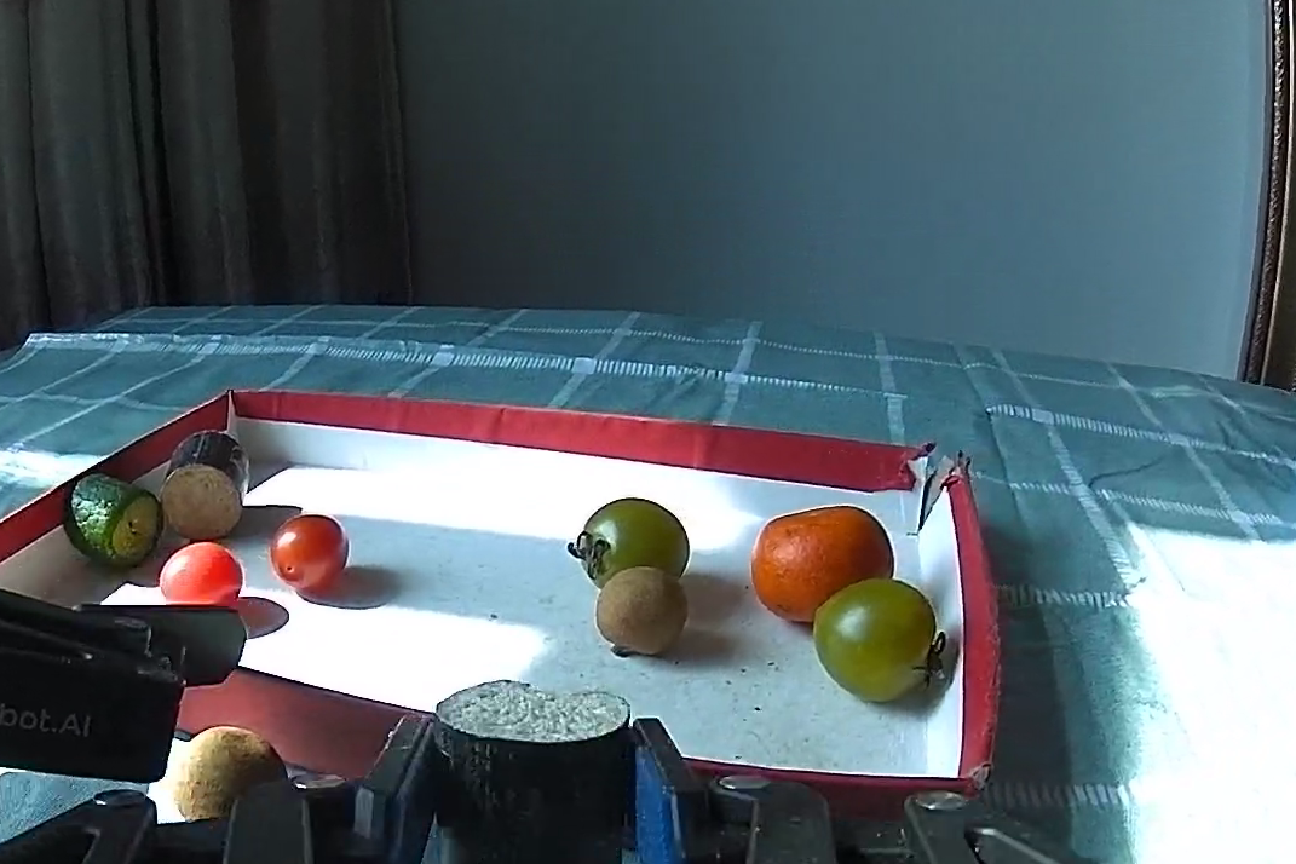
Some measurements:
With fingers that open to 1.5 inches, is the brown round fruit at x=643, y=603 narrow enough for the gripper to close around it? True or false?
True.
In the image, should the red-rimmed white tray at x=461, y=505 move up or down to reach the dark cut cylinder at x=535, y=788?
down
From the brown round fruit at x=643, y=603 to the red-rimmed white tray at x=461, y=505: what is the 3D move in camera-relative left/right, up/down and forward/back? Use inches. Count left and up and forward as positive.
(2.4, 1.2, 4.1)
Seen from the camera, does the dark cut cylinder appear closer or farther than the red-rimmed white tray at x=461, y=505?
closer
